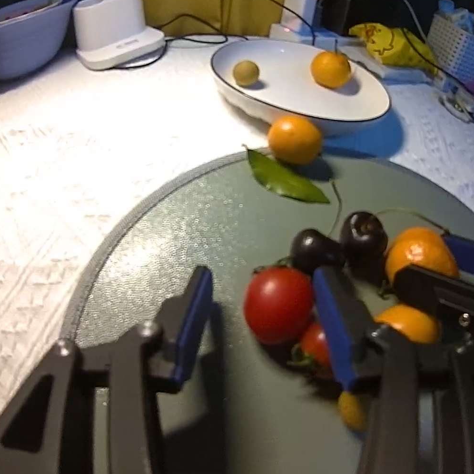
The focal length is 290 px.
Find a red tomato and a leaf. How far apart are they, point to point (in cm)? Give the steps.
Red tomato: at (278, 303), depth ≈ 10.9 cm
Leaf: at (270, 172), depth ≈ 18.9 cm
Gap in the image plane ≈ 5.9 cm
Depth gap = 18.9 − 10.9 = 8.0 cm
Straight-line distance = √(gap in the image plane² + depth gap²) = √(5.9² + 8.0²) = 9.9 cm
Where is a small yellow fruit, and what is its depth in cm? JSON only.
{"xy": [246, 72], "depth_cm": 25.4}
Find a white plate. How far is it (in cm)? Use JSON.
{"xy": [286, 86], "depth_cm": 27.9}
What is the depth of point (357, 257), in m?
0.144
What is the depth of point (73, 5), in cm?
23.2
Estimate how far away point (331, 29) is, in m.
0.399
